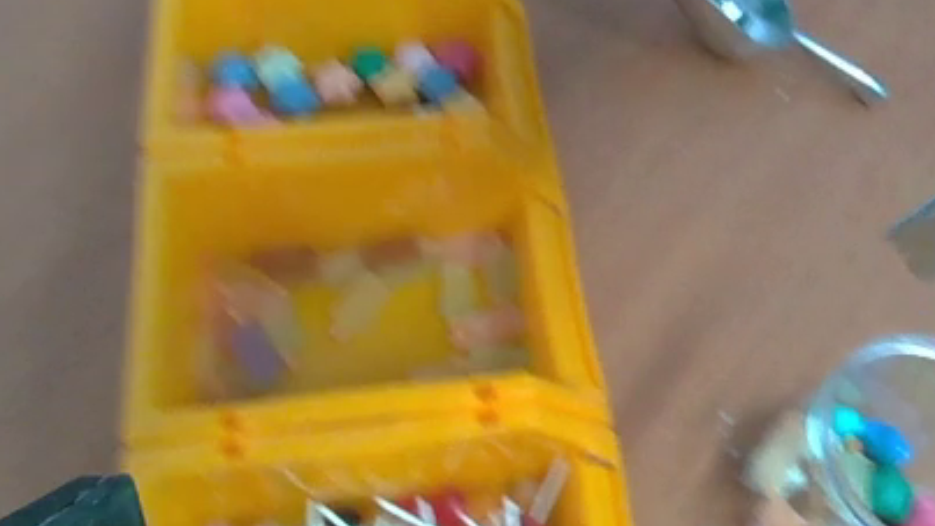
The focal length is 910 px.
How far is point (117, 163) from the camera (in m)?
0.446
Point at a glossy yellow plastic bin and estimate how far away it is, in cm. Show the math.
Position in the image: (321, 1)
Edges: (151, 41), (529, 50)
Size in the image = √((529 - 151)² + (50 - 41)²) = 378 px
True size ≈ 18.1 cm
Depth = focal length · true size / size in the image = 910 · 18.1 / 378 = 43.6 cm
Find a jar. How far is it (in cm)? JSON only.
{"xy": [873, 480], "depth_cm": 39.2}
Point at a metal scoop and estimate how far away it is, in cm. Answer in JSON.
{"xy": [734, 5], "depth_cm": 51.8}
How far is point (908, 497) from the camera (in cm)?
39.1
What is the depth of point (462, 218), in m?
0.429
